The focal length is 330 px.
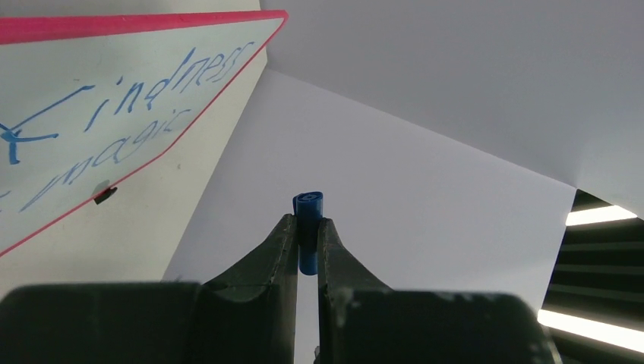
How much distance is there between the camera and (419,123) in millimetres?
913

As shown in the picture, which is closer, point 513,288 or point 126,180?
point 126,180

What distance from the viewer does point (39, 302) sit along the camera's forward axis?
0.033 m

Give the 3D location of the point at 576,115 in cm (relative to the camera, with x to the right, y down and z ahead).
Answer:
(52.4, -14.4, 66.2)

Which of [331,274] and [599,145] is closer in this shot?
[331,274]

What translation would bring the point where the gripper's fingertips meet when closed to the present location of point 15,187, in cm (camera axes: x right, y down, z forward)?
(-18.0, -1.6, 4.8)

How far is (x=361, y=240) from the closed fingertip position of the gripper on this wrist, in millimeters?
710

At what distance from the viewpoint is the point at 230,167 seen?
0.850 meters

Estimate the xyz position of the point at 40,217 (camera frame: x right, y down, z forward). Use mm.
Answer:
(-245, 27, 284)

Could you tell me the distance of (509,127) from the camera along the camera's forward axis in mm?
777

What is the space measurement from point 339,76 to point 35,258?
27.95 inches

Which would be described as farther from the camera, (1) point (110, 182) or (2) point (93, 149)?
(1) point (110, 182)

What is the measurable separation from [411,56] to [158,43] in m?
0.610

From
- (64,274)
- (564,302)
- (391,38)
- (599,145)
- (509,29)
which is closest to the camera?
(64,274)

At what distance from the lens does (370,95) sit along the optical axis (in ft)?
2.884

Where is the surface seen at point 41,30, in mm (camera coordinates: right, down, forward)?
(-96, -54, 112)

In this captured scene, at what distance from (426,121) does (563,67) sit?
34.9 centimetres

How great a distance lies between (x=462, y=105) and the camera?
0.771 m

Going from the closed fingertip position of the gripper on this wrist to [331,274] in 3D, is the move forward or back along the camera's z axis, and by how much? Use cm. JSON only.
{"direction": "back", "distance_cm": 6.7}

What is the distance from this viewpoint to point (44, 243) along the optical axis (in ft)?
1.196

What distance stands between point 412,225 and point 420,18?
49.4 centimetres

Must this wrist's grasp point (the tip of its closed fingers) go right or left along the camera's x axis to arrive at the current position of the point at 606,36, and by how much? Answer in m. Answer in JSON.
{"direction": "right", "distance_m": 0.442}

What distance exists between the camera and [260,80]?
0.923 m

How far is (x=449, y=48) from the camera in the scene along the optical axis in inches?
24.83

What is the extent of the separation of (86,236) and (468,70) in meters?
0.719

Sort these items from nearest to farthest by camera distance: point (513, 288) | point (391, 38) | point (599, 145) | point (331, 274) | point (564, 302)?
point (331, 274)
point (391, 38)
point (599, 145)
point (513, 288)
point (564, 302)

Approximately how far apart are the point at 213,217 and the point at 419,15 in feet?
2.068
